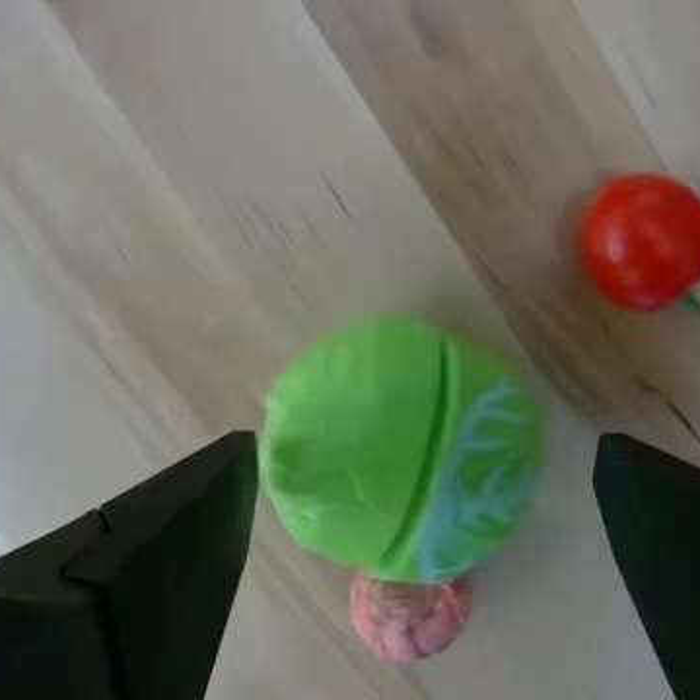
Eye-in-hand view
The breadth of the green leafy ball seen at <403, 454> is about 4.9 centimeters.
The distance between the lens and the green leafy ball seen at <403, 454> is 10.1 centimeters.
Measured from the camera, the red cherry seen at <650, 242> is 11.0 centimeters away.
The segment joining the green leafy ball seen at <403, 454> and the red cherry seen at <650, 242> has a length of 5.7 centimeters.
